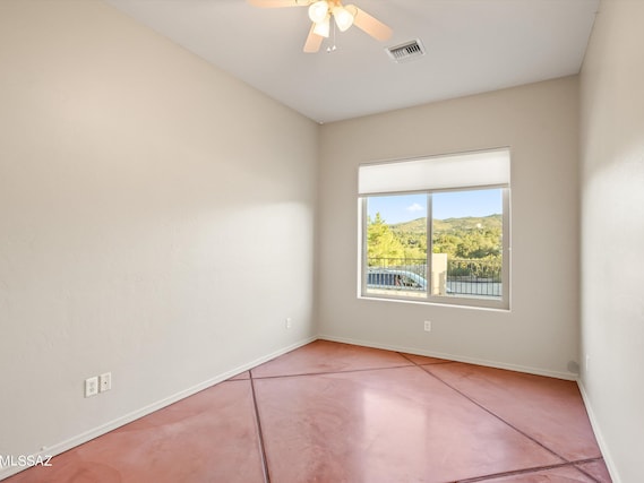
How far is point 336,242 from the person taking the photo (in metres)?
4.88

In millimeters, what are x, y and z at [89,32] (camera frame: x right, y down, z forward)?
(-1607, -1450, 2379)

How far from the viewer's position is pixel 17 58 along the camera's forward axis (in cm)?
203

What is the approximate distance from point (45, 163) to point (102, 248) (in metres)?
0.64

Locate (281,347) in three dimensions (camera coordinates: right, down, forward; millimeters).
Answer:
(-503, 1309, 4269)

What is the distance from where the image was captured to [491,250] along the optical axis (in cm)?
406

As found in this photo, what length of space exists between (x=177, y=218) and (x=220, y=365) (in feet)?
4.93

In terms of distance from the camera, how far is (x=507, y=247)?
394cm

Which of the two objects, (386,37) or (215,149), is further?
(215,149)

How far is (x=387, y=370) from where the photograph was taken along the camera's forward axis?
12.3 ft

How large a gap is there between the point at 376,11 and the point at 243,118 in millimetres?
1719

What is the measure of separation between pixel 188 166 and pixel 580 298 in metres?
3.88

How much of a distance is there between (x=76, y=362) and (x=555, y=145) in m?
4.59

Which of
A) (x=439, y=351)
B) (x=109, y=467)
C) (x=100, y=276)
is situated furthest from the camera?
(x=439, y=351)

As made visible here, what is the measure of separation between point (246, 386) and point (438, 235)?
282cm

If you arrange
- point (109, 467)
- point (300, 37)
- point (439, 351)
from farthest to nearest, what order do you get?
point (439, 351), point (300, 37), point (109, 467)

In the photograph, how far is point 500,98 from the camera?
386 centimetres

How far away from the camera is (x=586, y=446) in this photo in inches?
92.9

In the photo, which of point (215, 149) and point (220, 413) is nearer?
point (220, 413)

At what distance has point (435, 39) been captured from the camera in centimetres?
292

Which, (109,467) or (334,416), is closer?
(109,467)

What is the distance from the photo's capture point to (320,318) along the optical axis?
4.98 meters

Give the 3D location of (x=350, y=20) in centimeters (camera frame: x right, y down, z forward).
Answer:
(17, -137, 216)
